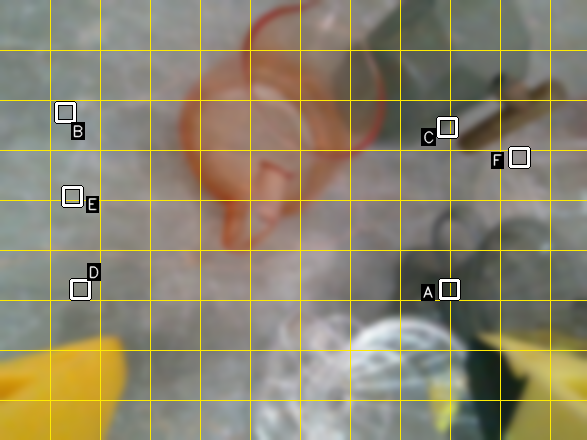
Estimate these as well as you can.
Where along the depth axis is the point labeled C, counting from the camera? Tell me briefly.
About 325 millimetres.
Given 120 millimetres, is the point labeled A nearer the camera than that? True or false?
false
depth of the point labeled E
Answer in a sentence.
That's 193 millimetres.
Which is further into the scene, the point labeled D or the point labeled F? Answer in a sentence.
It's the point labeled F.
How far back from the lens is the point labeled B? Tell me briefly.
About 198 millimetres from the camera.
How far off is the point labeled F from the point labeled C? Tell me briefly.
Close to 99 millimetres.
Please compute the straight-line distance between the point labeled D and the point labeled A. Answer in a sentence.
They're about 218 millimetres apart.
